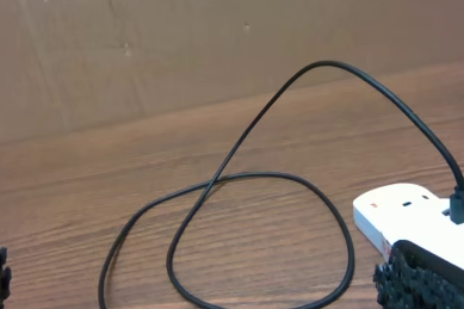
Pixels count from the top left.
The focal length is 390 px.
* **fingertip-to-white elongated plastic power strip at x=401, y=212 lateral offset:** 15.6 cm right.
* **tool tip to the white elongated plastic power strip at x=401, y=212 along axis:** 17.3 cm.
